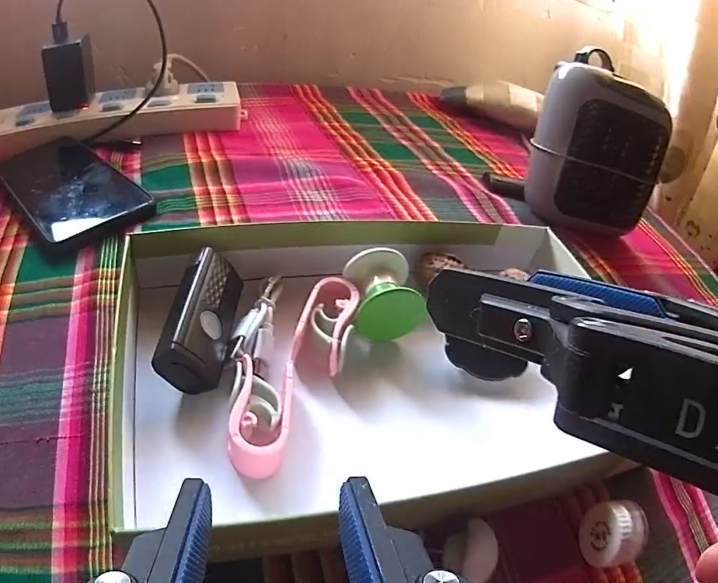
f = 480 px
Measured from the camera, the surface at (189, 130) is 38.0 centimetres away.
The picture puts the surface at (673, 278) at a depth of 36.8 centimetres.
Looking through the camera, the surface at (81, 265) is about 23.6 centimetres away.
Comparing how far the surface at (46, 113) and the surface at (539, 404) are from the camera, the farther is the surface at (46, 113).
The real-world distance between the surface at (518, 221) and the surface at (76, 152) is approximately 34.6 centimetres.
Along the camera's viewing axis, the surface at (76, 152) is 31.7 centimetres out.
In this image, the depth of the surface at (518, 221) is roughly 35.9 centimetres.
